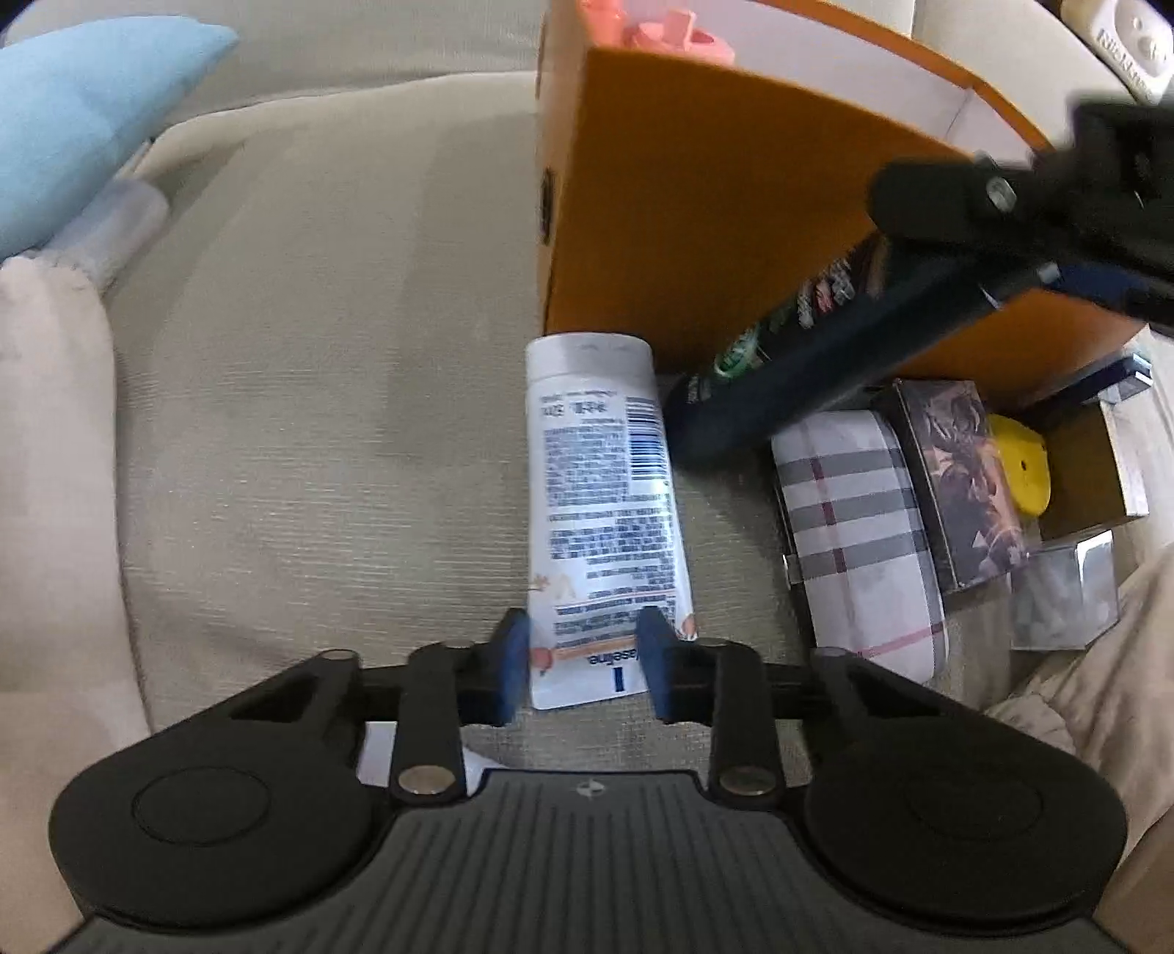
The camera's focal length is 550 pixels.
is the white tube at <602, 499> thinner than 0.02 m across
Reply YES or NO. NO
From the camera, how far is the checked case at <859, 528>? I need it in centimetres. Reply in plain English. The distance between the lens and the checked case at <859, 528> is 16.3 cm.
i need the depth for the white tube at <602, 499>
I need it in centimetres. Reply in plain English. Measured from the camera, the white tube at <602, 499> is 15.3 cm away.
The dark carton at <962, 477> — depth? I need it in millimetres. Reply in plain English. The camera is separated from the dark carton at <962, 477> by 172 mm.
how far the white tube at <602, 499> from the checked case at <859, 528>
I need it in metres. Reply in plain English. The vector from the white tube at <602, 499> to the checked case at <859, 528> has a length of 0.086 m.
